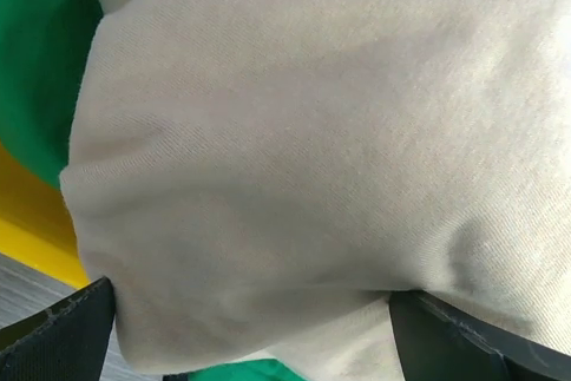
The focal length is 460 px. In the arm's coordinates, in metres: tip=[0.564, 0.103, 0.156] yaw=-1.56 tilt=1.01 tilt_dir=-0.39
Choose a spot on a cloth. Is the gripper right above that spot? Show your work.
Cloth: pixel (316, 131)
Where the gripper would land: (256, 290)
Error right in the picture: about -0.007 m (measured parallel to the ground, though from here the point appears right of the landing spot)
Error up in the picture: about 0.043 m
Picture right, in the arm's axes = (cos(yaw), sin(yaw)) = (cos(-1.56), sin(-1.56)) = (0.011, -1.000)
Picture up, in the arm's axes = (-sin(yaw), cos(yaw)) = (1.000, 0.011)
Move = error right * picture right + error up * picture up = -0.007 * (0.011, -1.000) + 0.043 * (1.000, 0.011) = (0.043, 0.007) m
New position = tip + move = (0.564, 0.103) + (0.043, 0.007) = (0.607, 0.110) m
Distance to move = sqrt(0.043^2 + 0.007^2) = 0.044 m
Lined up (within 0.02 m)? 0.044 >= 0.02, so no
